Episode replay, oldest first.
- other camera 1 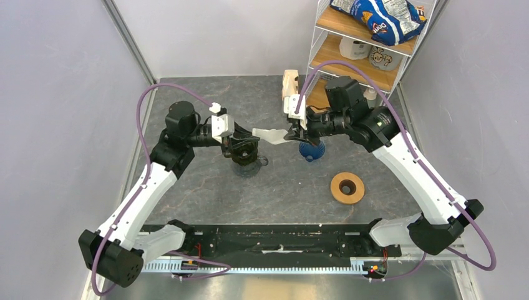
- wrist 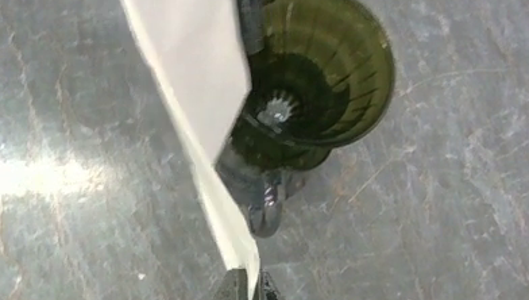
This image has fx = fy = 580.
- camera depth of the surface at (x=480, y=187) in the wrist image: 54.4 cm
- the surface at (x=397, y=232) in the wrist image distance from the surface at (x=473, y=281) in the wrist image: 8.4 cm
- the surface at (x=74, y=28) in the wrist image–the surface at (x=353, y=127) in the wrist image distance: 27.7 cm
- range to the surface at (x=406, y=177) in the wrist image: 53.0 cm
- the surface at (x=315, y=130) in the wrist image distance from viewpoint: 38.4 cm
